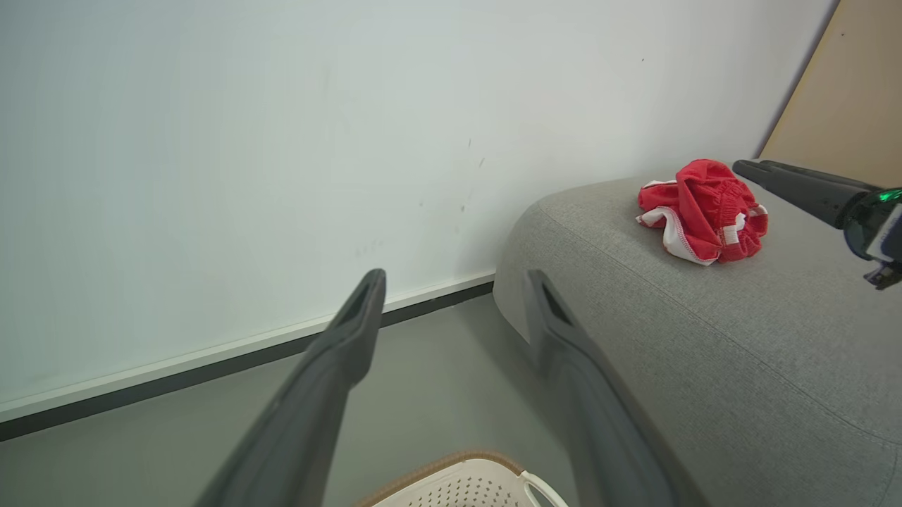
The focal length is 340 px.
In this image, the depth of the garment at (x=702, y=206) is roughly four hundred seventeen millimetres.
The garment at (x=702, y=206) has a width of one hundred thirty-one millimetres.
